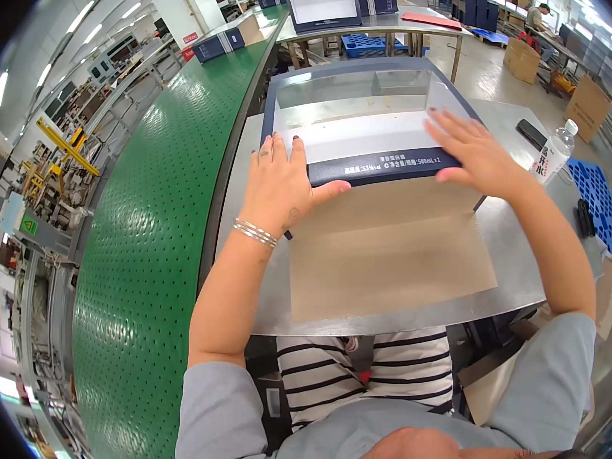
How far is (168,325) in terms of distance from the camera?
44.3 cm

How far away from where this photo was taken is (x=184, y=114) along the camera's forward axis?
33.06 inches

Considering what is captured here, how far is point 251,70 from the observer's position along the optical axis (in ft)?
2.927

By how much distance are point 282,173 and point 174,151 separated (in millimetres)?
654

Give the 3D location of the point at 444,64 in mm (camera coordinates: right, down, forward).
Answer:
(1659, -2062, 1964)

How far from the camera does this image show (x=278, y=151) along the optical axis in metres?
0.323

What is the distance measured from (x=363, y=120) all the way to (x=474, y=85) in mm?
2292

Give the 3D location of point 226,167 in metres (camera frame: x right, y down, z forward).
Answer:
(-0.218, -0.167, 0.598)

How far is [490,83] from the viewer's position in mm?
1576

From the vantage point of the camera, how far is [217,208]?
0.538 m

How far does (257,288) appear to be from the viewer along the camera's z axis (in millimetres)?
291

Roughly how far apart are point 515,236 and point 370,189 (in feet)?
1.096

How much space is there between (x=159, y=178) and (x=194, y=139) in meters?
0.182

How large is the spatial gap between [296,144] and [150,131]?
990 millimetres

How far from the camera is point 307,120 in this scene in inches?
23.89

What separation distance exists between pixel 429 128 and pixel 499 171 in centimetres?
12.1

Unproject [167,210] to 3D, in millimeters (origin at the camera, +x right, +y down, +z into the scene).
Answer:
(-403, -56, 592)

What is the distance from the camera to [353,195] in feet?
1.390
